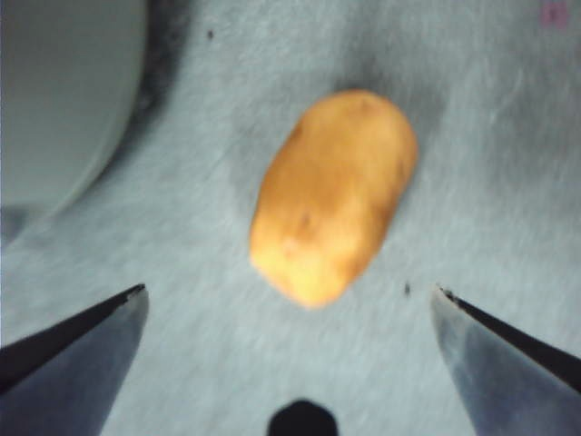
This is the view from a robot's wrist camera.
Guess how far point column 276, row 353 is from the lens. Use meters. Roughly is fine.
0.24 m
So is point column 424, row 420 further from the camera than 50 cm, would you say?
No
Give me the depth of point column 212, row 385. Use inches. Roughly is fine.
10 in
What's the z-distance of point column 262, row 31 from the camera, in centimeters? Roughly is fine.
21 cm
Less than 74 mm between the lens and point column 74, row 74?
No
